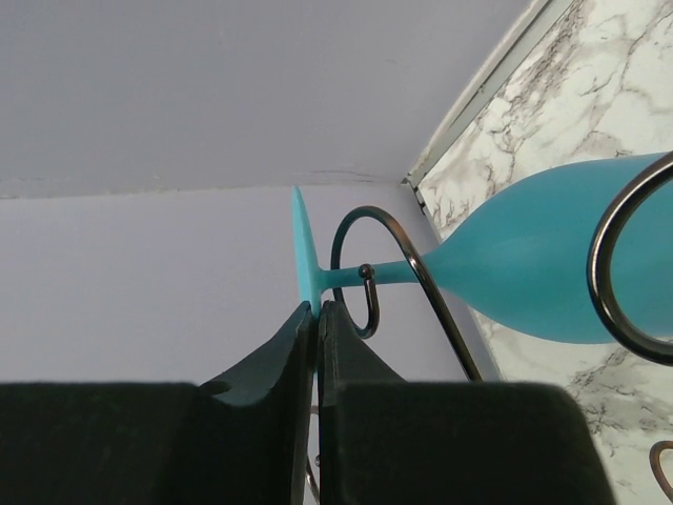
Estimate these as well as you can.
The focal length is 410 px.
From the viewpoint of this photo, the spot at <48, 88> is 36 centimetres away.
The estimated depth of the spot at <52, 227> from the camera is 45 centimetres.
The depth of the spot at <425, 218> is 65 centimetres.
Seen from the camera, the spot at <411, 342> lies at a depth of 54 centimetres.
